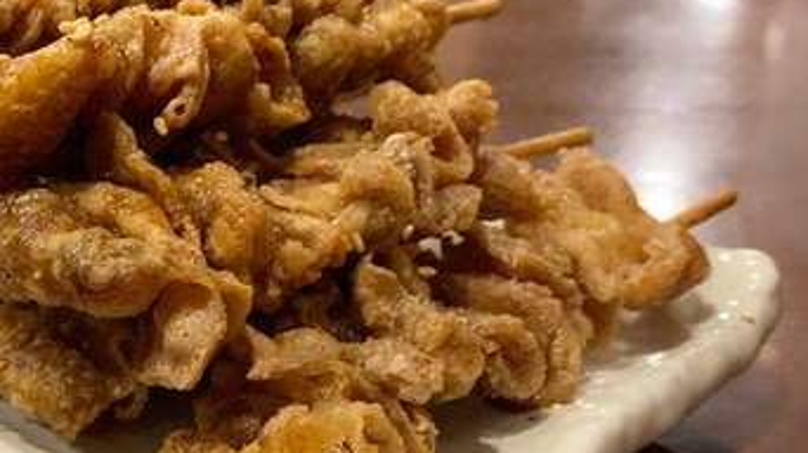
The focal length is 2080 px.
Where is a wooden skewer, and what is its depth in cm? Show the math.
Location: (549, 142)
Edges: (504, 152), (591, 133)
Apparent span = √((591 − 504)² + (152 − 133)²) = 89 px
Actual span ≈ 1.7 cm
Distance from the camera = focal length × actual span / apparent span = 2080 × 1.7 / 89 = 39.7 cm
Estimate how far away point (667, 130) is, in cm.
46.9
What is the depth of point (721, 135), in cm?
46.8
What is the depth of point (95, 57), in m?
0.352
